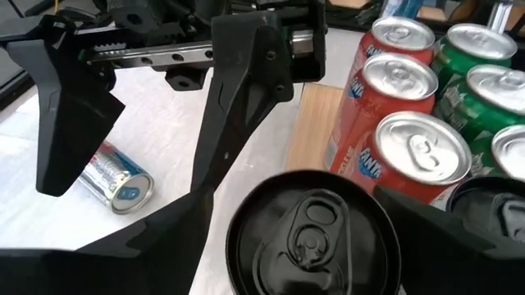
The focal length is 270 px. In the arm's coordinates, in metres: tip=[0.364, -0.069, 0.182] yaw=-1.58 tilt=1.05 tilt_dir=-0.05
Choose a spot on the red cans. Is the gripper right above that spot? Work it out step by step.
Red cans: pixel (394, 90)
Going straight down, the gripper lands at: (289, 196)
Error right in the picture ≈ 0.084 m
Error up in the picture ≈ 0.099 m
Picture right, in the arm's axes = (cos(yaw), sin(yaw)) = (cos(-1.58), sin(-1.58)) = (-0.009, -1.000)
Picture up, in the arm's axes = (-sin(yaw), cos(yaw)) = (1.000, -0.009)
Move = error right × picture right + error up × picture up = 0.084 × (-0.009, -1.000) + 0.099 × (1.000, -0.009) = (0.098, -0.085) m
Goal = tip + move = (0.364, -0.069) + (0.098, -0.085) = (0.462, -0.154) m
Length of the move = √(0.098² + (-0.085)²) = 0.130 m
Lined up (within 0.02 m)? 0.130 ≥ 0.02, so no
